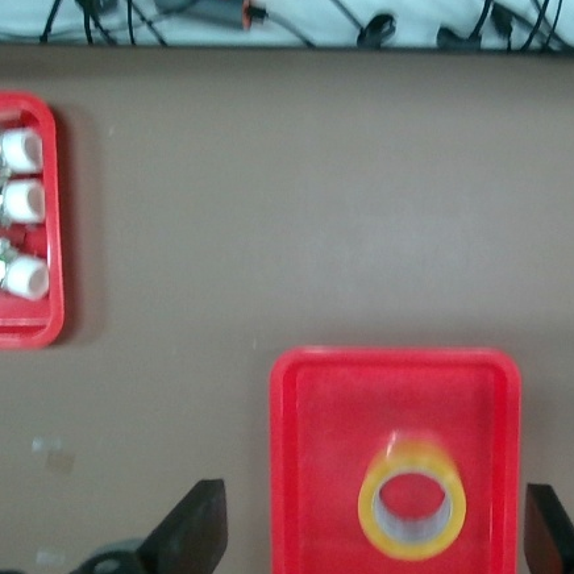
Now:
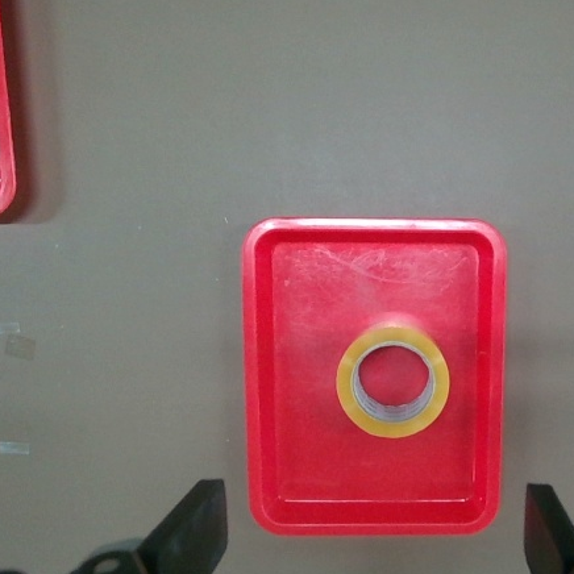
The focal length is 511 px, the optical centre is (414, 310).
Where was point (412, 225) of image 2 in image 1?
[430, 353]
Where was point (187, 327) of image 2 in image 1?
[216, 444]
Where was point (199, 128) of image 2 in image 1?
[231, 260]
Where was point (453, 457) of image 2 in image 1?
[469, 571]
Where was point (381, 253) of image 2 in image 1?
[400, 377]
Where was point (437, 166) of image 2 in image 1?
[454, 295]
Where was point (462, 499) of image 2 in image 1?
out of view
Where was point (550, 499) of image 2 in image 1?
on the gripper
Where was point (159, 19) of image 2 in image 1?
[198, 162]
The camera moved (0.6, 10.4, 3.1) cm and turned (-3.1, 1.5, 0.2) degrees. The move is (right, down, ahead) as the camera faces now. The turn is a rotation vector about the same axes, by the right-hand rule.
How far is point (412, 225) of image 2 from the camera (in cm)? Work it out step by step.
In image 1: (430, 353)
Lens distortion: small
With the camera's turn undone = (430, 353) rotated by (3.1, -1.5, -0.2) degrees = (417, 325)
Shift in y = 325 - 225 = 100 px
Pixels from centre = 325 - 310 = 15 px
Depth = (focal length · move down - pixels from centre · move ahead) / shift = (511 · 10.4 - 15 · 3.1) / 100 = (5314.4 - 46.5) / 100 = 5267.9 / 100 = 52.7 cm
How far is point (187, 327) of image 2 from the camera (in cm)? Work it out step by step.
In image 1: (216, 444)
Lens distortion: small
With the camera's turn undone = (216, 444) rotated by (3.1, -1.5, -0.2) degrees = (204, 417)
Shift in y = 417 - 327 = 90 px
Pixels from centre = 417 - 310 = 107 px
Depth = (focal length · move down - pixels from centre · move ahead) / shift = (511 · 10.4 - 107 · 3.1) / 90 = (5314.4 - 331.7) / 90 = 4982.7 / 90 = 55.4 cm
